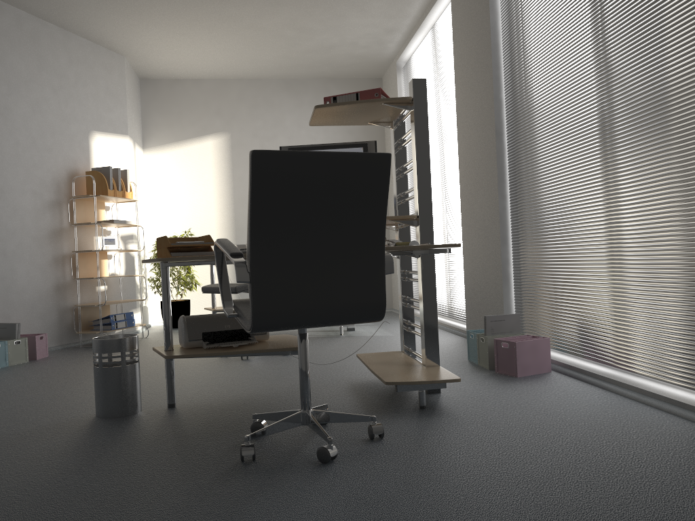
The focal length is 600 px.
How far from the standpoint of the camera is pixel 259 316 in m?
1.98

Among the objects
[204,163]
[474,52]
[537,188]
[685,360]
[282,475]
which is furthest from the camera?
[204,163]

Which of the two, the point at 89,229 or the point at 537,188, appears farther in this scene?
the point at 89,229

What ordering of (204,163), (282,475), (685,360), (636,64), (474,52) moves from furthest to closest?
(204,163), (474,52), (636,64), (685,360), (282,475)

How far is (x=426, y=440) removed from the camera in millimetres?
2232

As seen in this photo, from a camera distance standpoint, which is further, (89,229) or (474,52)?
(89,229)

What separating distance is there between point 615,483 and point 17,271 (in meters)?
4.91

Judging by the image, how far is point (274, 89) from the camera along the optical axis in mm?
7523

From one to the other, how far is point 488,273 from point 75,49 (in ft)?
14.7

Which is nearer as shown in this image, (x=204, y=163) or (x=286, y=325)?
(x=286, y=325)

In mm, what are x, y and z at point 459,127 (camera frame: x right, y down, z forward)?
(910, -1075, 4875)

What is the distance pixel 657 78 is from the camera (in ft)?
8.41

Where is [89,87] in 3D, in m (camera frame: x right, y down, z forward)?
(-2.56, -1.73, 5.99)

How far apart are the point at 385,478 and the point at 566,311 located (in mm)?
1968

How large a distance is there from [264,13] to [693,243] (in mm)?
4408

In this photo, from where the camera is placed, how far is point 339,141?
763 cm

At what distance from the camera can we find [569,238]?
3362mm

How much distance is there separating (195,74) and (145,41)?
1167 millimetres

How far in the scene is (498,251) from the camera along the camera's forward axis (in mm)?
4197

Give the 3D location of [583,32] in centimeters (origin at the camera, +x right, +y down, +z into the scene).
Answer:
(123, -119, 313)

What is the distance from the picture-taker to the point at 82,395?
3337 millimetres

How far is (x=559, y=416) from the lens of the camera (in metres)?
2.47

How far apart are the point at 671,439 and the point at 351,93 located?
211cm
